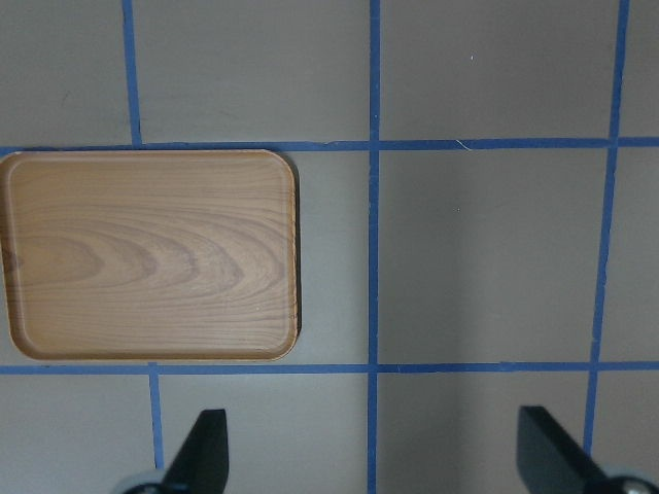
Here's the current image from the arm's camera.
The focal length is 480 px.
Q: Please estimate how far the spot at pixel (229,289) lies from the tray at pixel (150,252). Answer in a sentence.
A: From the spot at pixel (229,289) to the tray at pixel (150,252) it is 9.1 cm.
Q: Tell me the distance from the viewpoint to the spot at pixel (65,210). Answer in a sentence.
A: The spot at pixel (65,210) appears at a camera distance of 50.0 cm.
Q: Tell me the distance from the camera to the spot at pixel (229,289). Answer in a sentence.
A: Seen from the camera, the spot at pixel (229,289) lies at a depth of 51.2 cm.
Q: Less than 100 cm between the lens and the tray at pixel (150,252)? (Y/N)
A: Y
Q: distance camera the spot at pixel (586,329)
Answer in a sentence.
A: From where the picture was taken, the spot at pixel (586,329) is about 51.7 cm away.
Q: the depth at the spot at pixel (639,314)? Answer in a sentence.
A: The distance between the lens and the spot at pixel (639,314) is 51.4 cm.
